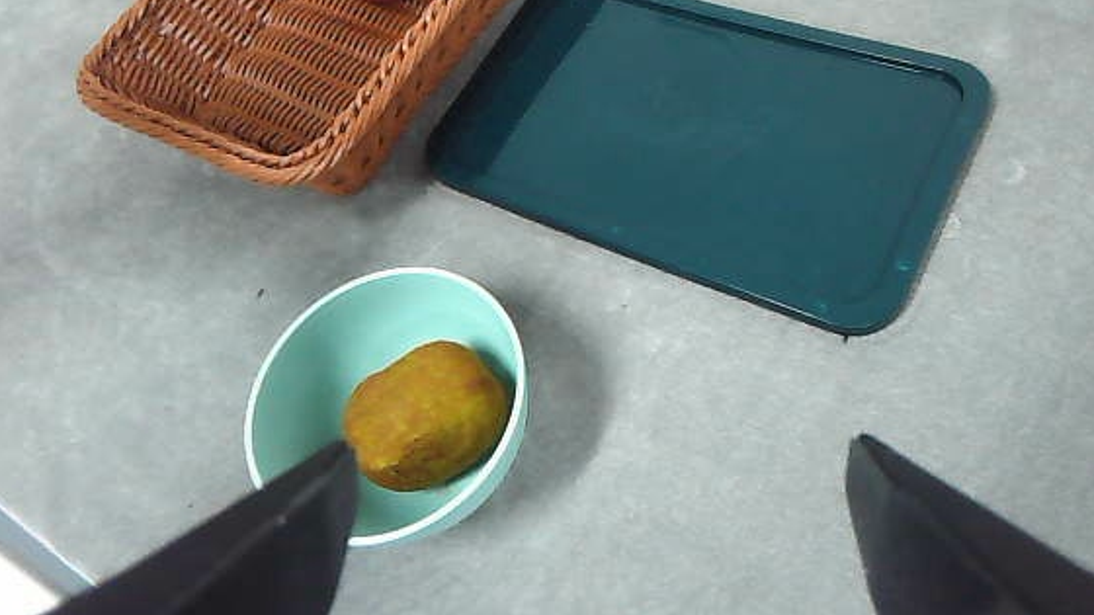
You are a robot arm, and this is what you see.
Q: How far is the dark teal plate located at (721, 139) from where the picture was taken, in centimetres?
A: It's 45.7 centimetres away.
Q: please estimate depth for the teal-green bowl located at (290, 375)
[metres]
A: Roughly 0.382 metres.
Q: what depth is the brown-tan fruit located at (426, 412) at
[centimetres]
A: Around 36.6 centimetres.
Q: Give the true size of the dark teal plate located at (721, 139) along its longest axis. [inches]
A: Maybe 10.6 inches.
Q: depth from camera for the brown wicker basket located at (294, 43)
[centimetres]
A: 55.0 centimetres from the camera.
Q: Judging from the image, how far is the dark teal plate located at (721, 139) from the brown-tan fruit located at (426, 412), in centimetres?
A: They're about 20.6 centimetres apart.
